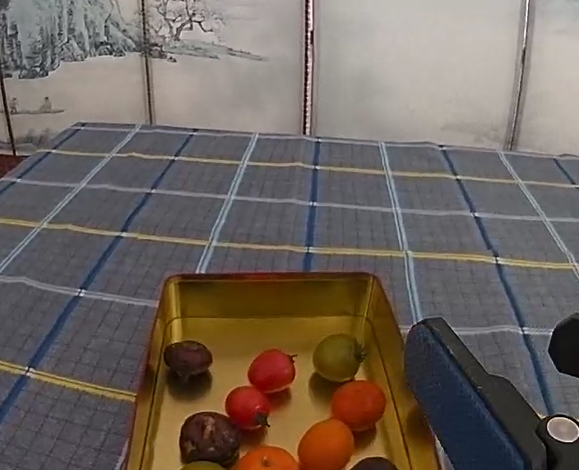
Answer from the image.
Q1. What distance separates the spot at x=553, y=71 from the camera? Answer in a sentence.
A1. The spot at x=553, y=71 is at a depth of 38.8 inches.

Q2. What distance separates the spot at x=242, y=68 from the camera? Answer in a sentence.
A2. The spot at x=242, y=68 is at a depth of 44.9 inches.

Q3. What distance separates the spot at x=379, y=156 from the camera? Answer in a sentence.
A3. The spot at x=379, y=156 is at a depth of 29.3 inches.

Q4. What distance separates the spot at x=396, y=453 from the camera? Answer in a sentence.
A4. The spot at x=396, y=453 is at a depth of 12.4 inches.

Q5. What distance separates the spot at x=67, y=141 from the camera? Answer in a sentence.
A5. The spot at x=67, y=141 is at a depth of 29.7 inches.

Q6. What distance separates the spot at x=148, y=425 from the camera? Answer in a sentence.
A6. The spot at x=148, y=425 is at a depth of 12.6 inches.

